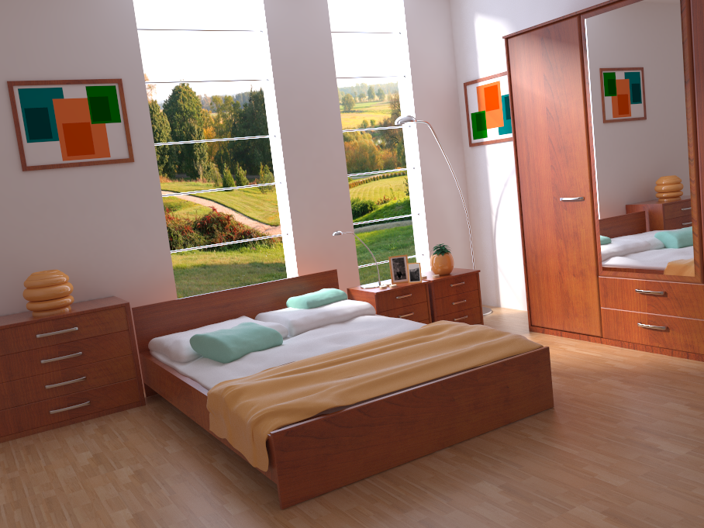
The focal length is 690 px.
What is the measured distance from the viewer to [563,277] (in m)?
4.40

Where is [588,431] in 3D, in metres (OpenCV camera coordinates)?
(1.01, 0.72, 2.92)

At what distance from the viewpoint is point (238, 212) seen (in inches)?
272

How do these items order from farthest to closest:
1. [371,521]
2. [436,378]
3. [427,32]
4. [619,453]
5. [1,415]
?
1. [427,32]
2. [1,415]
3. [436,378]
4. [619,453]
5. [371,521]

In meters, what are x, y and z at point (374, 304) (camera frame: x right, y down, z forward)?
(0.15, 0.27, 4.53)

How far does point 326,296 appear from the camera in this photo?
4.45m

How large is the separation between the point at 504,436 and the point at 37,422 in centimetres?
252

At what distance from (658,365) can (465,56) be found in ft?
9.78

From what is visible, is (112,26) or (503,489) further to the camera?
(112,26)

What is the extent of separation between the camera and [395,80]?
7.27 meters

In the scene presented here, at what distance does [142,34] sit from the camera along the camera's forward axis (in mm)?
6399

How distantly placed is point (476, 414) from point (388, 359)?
47cm

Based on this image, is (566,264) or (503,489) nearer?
(503,489)

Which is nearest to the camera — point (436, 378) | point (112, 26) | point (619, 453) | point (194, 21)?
point (619, 453)

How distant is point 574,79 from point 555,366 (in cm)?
170

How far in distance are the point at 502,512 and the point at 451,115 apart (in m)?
3.93

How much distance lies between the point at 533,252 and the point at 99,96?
295cm

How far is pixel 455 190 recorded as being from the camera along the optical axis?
18.7 feet

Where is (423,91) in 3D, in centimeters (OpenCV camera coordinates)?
(57, -138, 549)

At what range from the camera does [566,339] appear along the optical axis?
441 centimetres

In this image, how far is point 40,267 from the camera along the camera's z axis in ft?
13.5

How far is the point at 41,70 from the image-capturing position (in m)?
4.08

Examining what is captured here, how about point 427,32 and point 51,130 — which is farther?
point 427,32
